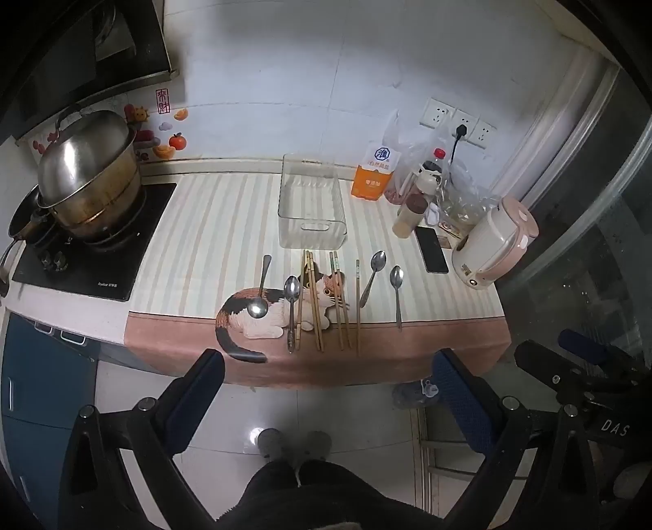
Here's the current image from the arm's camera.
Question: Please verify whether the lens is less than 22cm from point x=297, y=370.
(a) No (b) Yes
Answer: a

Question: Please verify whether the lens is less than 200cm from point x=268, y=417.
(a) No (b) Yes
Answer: b

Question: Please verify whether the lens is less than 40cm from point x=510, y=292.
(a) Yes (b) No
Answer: b

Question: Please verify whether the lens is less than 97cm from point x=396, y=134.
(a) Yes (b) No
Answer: a

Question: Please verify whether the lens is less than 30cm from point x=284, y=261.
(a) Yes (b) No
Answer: b

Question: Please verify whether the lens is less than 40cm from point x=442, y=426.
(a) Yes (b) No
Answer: b

